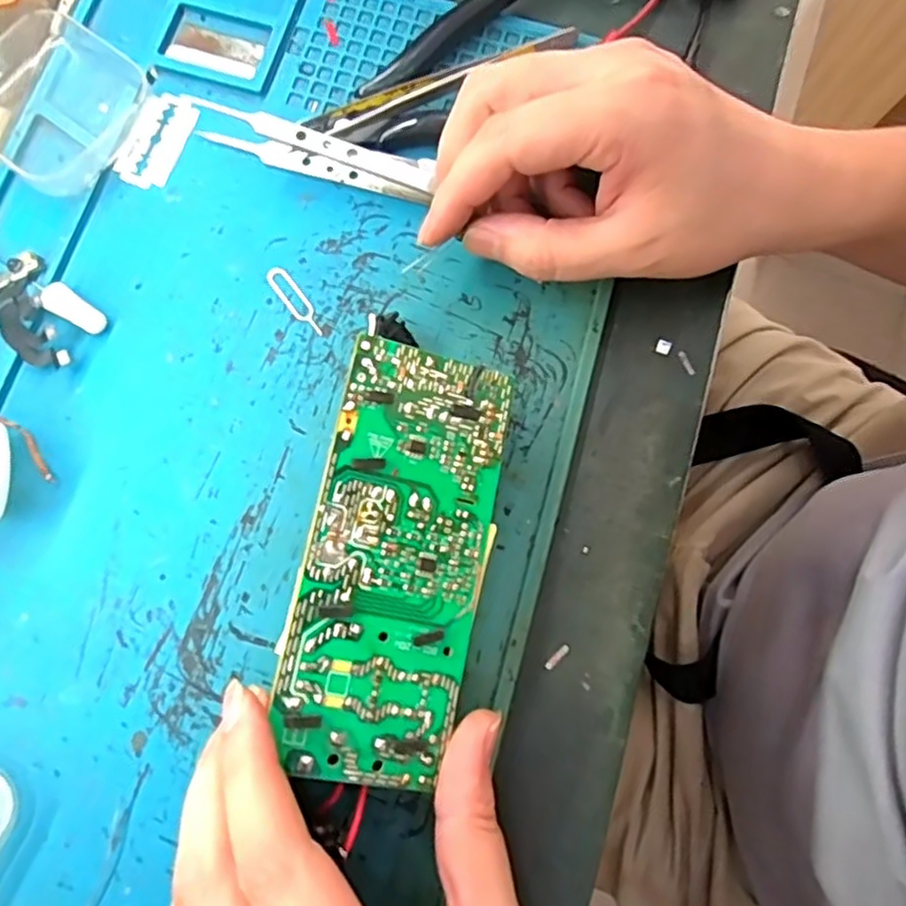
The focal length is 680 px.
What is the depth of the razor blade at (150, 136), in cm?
27.8
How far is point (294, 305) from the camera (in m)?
0.261
